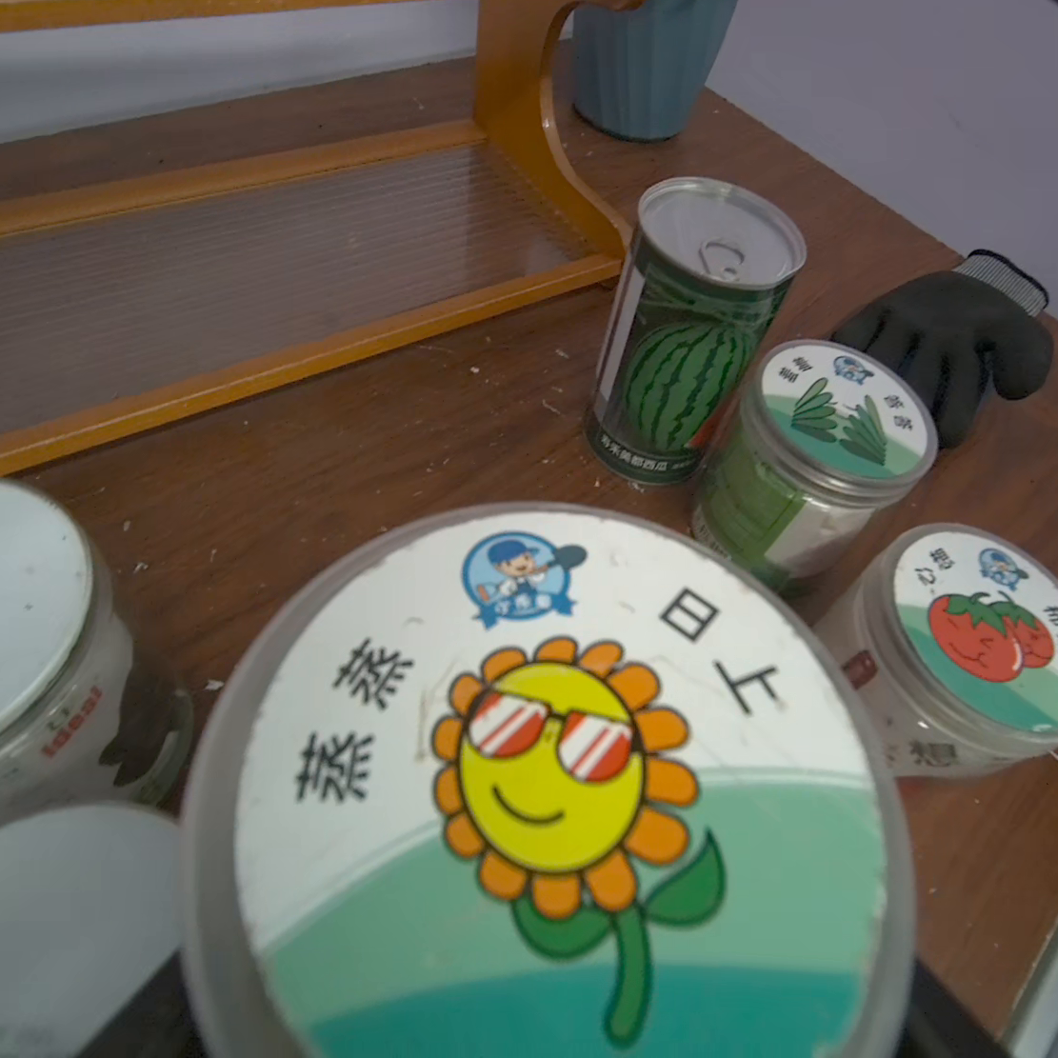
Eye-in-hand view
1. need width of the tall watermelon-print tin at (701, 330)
Around 6.8 cm.
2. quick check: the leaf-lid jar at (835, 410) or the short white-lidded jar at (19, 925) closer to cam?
The short white-lidded jar.
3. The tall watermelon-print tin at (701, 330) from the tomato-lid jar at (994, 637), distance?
Around 15.6 cm.
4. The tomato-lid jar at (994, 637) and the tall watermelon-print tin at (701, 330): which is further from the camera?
The tall watermelon-print tin.
